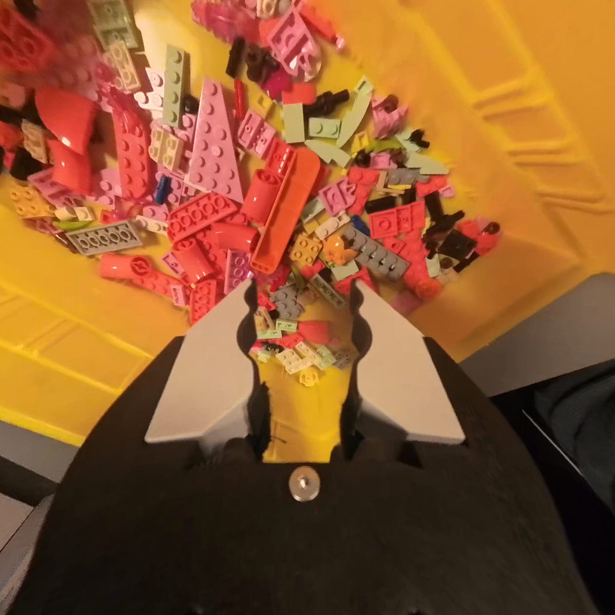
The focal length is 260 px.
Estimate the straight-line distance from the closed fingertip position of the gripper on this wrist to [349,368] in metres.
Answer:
0.104

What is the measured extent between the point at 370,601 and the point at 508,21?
122 millimetres

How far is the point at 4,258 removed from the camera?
0.140 metres

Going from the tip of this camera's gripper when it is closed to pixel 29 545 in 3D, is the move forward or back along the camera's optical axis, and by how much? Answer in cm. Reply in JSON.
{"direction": "forward", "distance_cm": 132.3}

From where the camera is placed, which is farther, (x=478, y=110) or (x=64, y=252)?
(x=64, y=252)

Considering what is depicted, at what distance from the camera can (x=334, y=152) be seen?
13.6 cm

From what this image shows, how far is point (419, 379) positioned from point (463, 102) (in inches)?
4.03

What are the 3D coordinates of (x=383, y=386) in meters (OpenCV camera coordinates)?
(0.022, 0.023, 0.075)

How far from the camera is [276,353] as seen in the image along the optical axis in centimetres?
21.4

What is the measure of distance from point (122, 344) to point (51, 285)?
5.1 cm

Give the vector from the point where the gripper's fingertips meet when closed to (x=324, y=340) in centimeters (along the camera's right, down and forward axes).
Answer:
(1.3, 4.2, 5.3)

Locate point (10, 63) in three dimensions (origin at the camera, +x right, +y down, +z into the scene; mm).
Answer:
(-135, -111, 118)

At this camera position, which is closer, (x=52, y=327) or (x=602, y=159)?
(x=602, y=159)

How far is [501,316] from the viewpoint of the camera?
141 millimetres

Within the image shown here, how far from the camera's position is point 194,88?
0.423 feet

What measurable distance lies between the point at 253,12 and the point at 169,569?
185 millimetres

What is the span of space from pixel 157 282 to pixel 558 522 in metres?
0.210

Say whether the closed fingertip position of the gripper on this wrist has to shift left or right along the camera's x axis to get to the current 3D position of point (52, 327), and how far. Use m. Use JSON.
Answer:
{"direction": "left", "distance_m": 0.133}

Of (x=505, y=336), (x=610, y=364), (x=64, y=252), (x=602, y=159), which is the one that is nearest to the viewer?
(x=602, y=159)

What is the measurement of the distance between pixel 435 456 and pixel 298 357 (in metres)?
0.162

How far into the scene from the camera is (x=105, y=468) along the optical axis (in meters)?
0.056

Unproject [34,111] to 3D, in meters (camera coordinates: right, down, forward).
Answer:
(-0.137, -0.098, 0.129)

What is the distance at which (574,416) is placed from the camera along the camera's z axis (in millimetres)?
300

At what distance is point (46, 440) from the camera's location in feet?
0.955

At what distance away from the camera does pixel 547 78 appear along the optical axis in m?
0.068

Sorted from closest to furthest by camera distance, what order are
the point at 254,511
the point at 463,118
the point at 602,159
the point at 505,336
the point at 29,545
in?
the point at 254,511 < the point at 602,159 < the point at 463,118 < the point at 505,336 < the point at 29,545

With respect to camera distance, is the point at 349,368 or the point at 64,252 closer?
the point at 64,252
